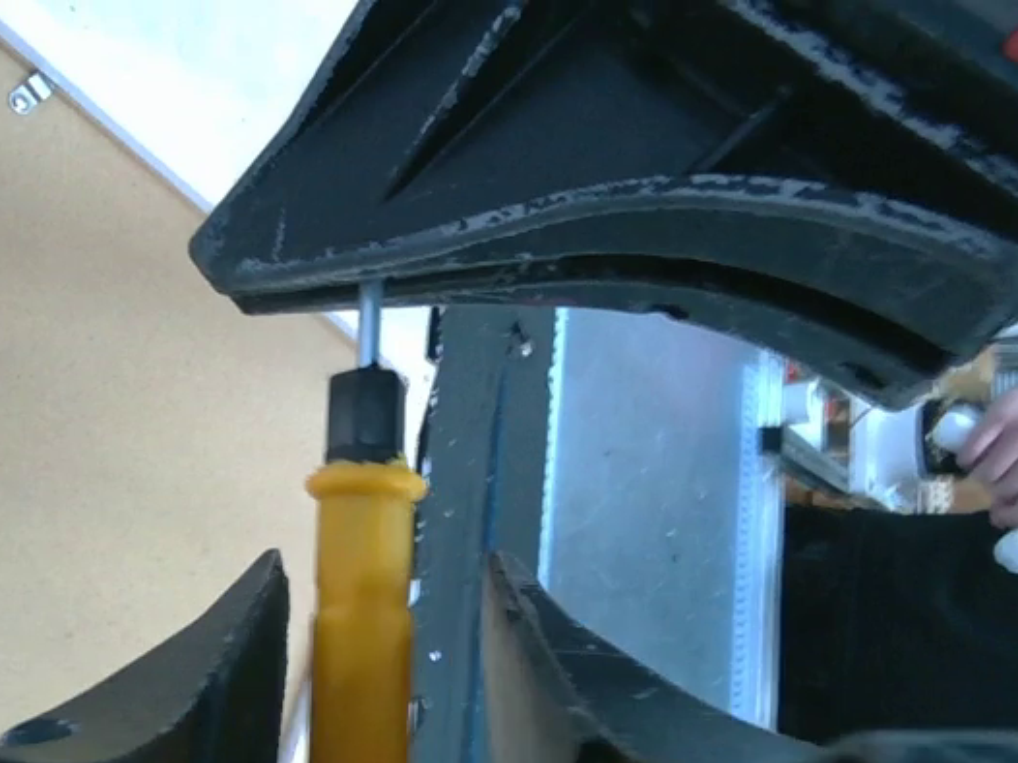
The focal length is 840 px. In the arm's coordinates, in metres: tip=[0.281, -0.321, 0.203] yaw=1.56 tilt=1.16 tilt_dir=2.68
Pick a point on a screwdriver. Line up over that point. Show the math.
Screwdriver: pixel (366, 488)
Where the gripper would land: (2, 562)
Gap right in the image ~ -0.019 m (as if seen from straight overhead; perspective puts the point's pixel right of the landing spot)
Gap up in the image ~ 0.013 m
Image right, in the arm's axes = (cos(yaw), sin(yaw)) = (cos(1.56), sin(1.56)) = (0.011, 1.000)
Image up, in the arm's axes = (-sin(yaw), cos(yaw)) = (-1.000, 0.011)
Move = gap right * image right + gap up * image up = -0.019 * (0.011, 1.000) + 0.013 * (-1.000, 0.011) = (-0.013, -0.019) m
New position = tip + move = (0.281, -0.321) + (-0.013, -0.019) = (0.268, -0.340) m
Length of the move = sqrt((-0.013)**2 + (-0.019)**2) = 0.023 m
Lined up before moving (within 0.02 m)? 0.023 >= 0.02, so no
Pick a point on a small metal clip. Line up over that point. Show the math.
Small metal clip: pixel (29, 91)
Where the gripper would land: (2, 562)
Gap right in the image ~ -0.002 m
Gap up in the image ~ 0.160 m
Image right, in the arm's axes = (cos(yaw), sin(yaw)) = (cos(1.56), sin(1.56)) = (0.011, 1.000)
Image up, in the arm's axes = (-sin(yaw), cos(yaw)) = (-1.000, 0.011)
Move = gap right * image right + gap up * image up = -0.002 * (0.011, 1.000) + 0.160 * (-1.000, 0.011) = (-0.160, 0.000) m
New position = tip + move = (0.281, -0.321) + (-0.160, 0.000) = (0.121, -0.321) m
Length of the move = sqrt((-0.160)**2 + 0.000**2) = 0.160 m
Lined up before moving (within 0.02 m)? 0.160 >= 0.02, so no
